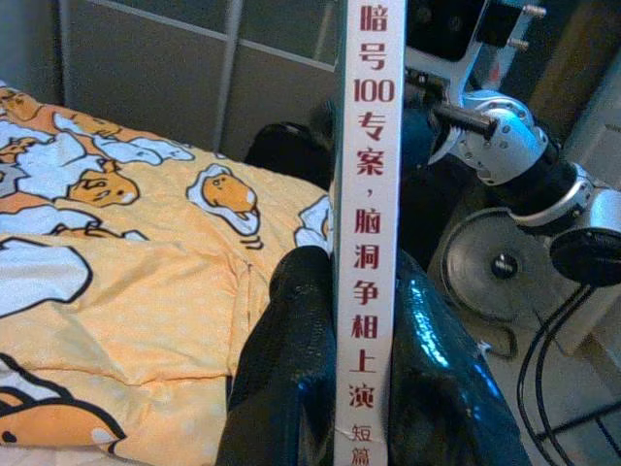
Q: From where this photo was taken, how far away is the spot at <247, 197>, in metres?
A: 0.802 metres
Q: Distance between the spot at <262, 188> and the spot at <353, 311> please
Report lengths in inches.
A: 31.6 inches
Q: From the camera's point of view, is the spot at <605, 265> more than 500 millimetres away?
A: no
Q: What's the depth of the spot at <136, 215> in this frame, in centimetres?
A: 65.4 centimetres
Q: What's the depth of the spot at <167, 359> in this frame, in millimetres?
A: 412 millimetres
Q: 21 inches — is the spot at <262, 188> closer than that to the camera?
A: no
